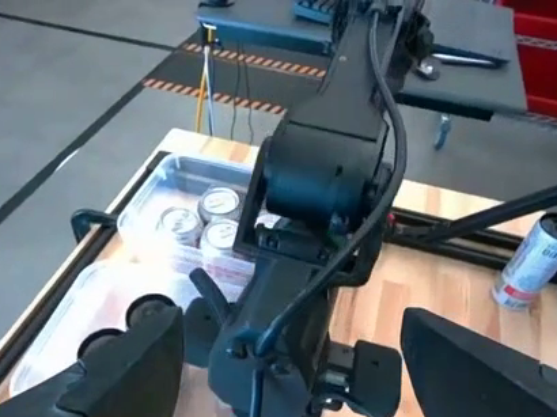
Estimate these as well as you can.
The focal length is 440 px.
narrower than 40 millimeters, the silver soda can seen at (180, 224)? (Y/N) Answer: N
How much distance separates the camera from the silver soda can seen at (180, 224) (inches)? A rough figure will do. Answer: Somewhere near 24 inches.
